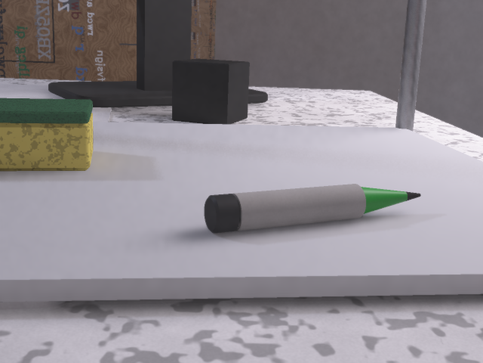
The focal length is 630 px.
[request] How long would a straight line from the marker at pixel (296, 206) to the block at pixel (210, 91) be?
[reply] Approximately 32.5 cm.
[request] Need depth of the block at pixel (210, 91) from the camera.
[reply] Approximately 55.4 cm.
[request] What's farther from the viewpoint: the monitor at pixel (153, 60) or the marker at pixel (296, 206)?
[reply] The monitor.
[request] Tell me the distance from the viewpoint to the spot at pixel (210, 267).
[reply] Approximately 20.6 cm.
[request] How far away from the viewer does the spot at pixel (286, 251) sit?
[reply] Approximately 22.3 cm.
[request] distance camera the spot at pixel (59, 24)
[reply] Approximately 157.8 cm.
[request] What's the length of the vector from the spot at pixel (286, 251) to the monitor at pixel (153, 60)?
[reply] Approximately 50.8 cm.
